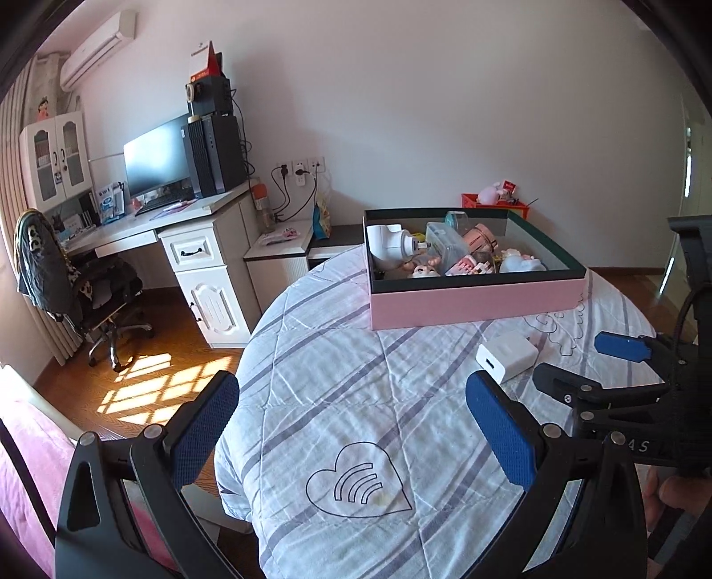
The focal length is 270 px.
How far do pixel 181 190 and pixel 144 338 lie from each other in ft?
3.16

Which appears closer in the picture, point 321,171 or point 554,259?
point 554,259

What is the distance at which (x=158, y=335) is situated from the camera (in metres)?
1.42

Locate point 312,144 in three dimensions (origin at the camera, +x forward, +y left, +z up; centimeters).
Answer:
(123.8, 19.1, 75.3)

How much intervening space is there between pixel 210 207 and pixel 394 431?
997 millimetres

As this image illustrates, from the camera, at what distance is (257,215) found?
130.6cm

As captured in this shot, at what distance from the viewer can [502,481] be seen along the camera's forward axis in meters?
0.13

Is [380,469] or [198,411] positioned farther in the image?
[380,469]

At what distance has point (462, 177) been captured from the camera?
50.98 inches

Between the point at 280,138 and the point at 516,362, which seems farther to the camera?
the point at 280,138

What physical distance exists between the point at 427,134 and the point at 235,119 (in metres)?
0.97

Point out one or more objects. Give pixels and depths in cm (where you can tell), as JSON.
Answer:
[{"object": "office chair", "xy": [84, 289]}, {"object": "white desk", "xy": [187, 240], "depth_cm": 95.1}, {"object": "pink box", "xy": [476, 300], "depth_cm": 26.7}]

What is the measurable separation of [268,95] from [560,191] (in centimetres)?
178.4

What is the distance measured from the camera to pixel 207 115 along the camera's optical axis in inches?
35.24

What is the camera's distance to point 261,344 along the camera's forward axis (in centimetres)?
27.8

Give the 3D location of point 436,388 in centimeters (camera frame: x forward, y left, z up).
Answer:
(21.4, -7.3, -8.0)

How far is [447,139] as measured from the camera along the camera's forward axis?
119.0 cm

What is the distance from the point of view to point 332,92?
1087 millimetres
